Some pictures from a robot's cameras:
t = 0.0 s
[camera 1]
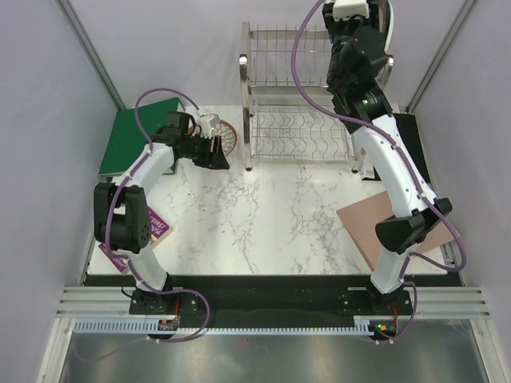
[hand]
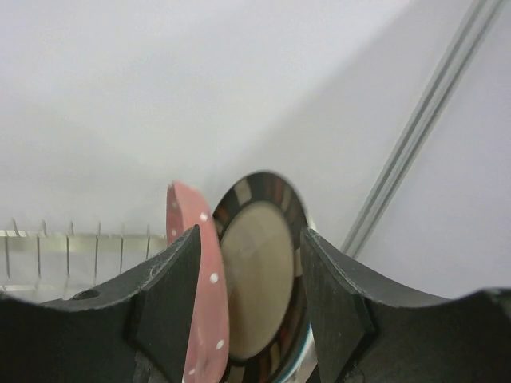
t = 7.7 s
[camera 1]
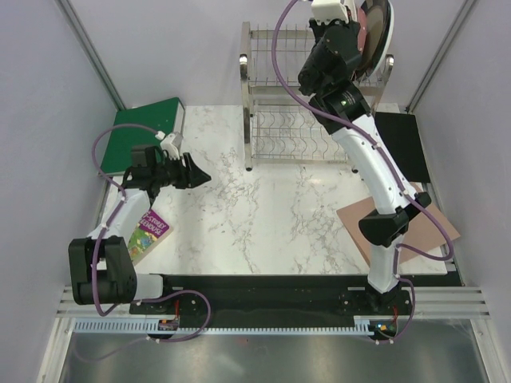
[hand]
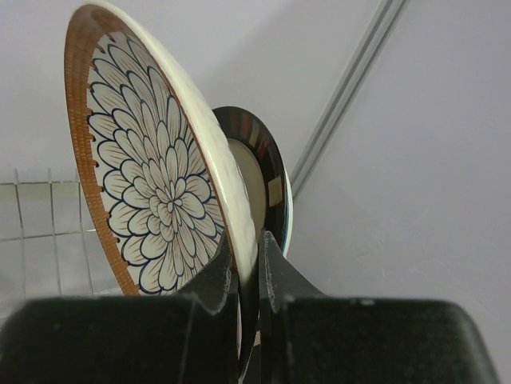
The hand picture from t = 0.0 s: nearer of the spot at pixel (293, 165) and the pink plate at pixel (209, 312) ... the pink plate at pixel (209, 312)
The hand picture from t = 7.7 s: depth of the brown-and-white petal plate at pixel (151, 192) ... 218 mm
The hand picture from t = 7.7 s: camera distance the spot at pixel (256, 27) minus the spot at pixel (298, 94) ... -124 mm
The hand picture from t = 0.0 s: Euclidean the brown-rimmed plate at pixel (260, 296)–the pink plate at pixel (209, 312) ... 81 mm
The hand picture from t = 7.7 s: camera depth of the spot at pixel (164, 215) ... 214 mm
